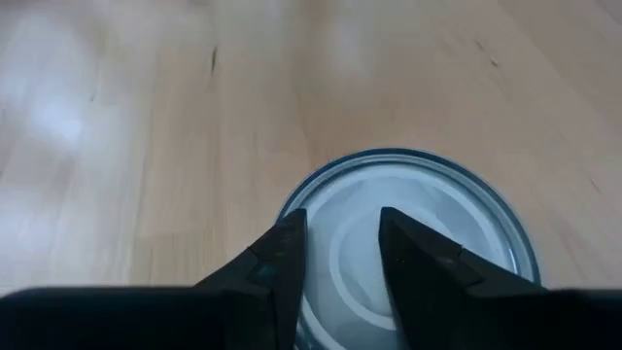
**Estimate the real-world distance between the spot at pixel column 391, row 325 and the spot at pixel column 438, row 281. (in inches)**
1.4 inches

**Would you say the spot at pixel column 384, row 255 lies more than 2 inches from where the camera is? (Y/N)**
Y

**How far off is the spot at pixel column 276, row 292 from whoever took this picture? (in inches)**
2.5 inches

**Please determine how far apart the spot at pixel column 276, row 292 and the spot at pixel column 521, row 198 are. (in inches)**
4.4 inches

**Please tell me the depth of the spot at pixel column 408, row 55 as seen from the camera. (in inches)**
6.7 inches

